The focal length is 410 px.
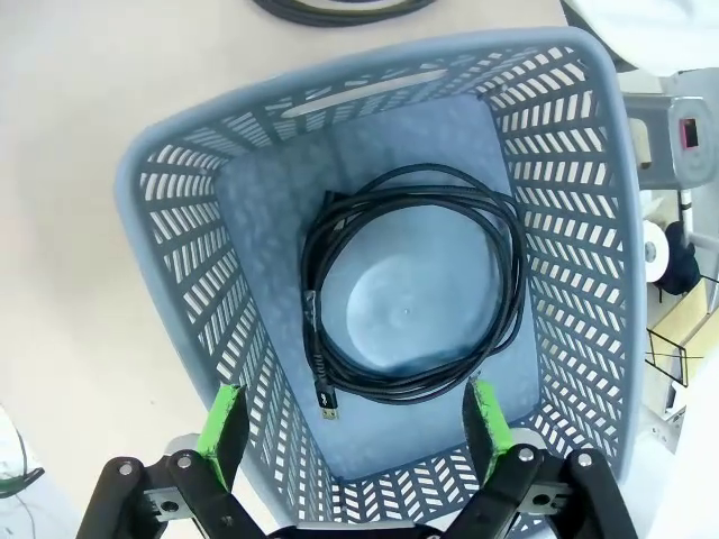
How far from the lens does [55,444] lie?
290 millimetres

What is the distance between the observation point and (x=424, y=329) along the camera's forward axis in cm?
30.2

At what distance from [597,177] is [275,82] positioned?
16.5cm

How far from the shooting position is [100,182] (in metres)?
0.243

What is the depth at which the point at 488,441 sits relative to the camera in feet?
0.334

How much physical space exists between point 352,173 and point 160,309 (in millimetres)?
161

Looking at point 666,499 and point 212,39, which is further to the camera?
point 666,499

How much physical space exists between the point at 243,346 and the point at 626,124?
23.4cm

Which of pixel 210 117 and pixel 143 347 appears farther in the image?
pixel 143 347

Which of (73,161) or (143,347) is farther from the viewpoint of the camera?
(143,347)

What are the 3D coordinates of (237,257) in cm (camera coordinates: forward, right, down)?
(26.7, -8.3, -1.5)

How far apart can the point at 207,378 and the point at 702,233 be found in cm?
192.3

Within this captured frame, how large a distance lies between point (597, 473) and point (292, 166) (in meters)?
0.238

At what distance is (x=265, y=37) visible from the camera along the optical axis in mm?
234

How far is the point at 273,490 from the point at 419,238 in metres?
0.189

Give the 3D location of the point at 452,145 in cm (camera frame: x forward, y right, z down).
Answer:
(26.8, 6.5, -9.4)

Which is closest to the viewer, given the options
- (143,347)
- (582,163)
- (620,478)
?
(582,163)

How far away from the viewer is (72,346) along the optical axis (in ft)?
0.886

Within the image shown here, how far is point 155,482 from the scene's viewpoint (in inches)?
3.29

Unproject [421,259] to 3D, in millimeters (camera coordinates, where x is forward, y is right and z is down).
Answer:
(287, 44, -14)

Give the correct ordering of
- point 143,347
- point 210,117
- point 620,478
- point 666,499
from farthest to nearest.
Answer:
point 666,499 → point 143,347 → point 620,478 → point 210,117

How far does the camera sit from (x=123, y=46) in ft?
0.718

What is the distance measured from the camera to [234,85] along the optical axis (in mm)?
241
